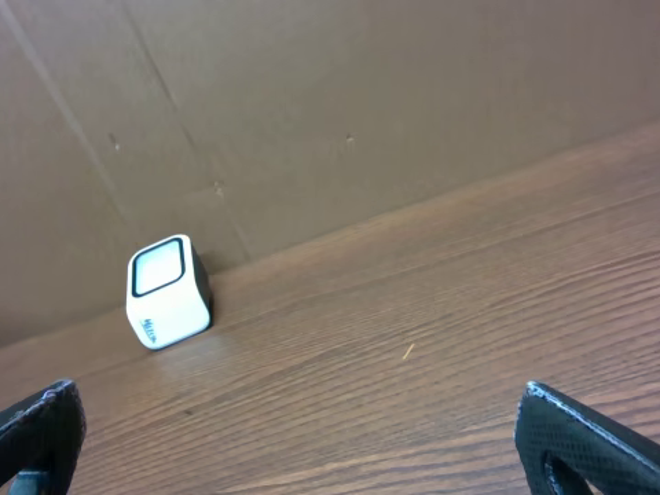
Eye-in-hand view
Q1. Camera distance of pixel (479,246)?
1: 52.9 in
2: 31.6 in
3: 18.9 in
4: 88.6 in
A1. 3

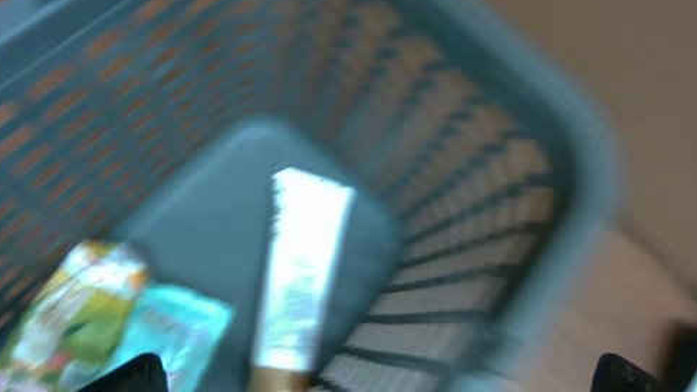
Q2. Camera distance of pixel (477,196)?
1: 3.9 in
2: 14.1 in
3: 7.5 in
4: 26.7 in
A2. 2

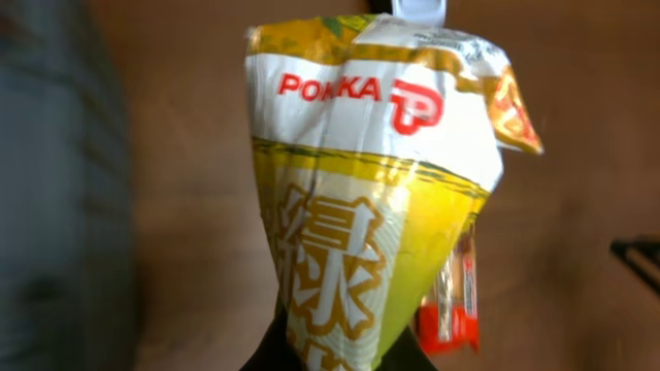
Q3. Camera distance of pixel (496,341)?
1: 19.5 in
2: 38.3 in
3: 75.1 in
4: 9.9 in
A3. 1

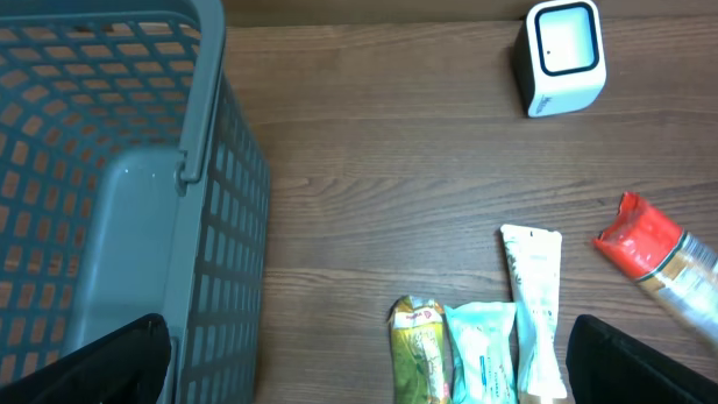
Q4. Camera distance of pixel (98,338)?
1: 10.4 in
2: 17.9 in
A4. 2

